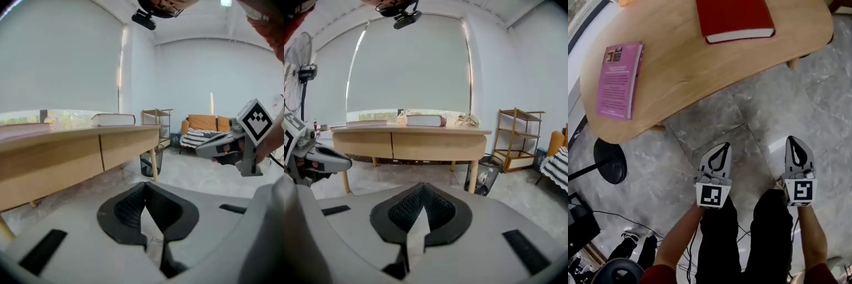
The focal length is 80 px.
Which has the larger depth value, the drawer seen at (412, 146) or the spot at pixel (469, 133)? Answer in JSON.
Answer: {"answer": "drawer seen at (412, 146)"}
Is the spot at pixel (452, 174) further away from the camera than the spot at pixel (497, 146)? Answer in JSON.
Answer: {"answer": false}
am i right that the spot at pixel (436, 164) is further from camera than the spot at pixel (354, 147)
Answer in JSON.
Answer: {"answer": true}
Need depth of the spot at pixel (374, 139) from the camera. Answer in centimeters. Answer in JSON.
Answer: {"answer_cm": 31.7}
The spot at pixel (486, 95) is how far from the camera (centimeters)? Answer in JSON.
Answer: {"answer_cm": 76.2}
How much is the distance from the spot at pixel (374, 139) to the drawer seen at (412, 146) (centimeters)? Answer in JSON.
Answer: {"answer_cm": 16.5}
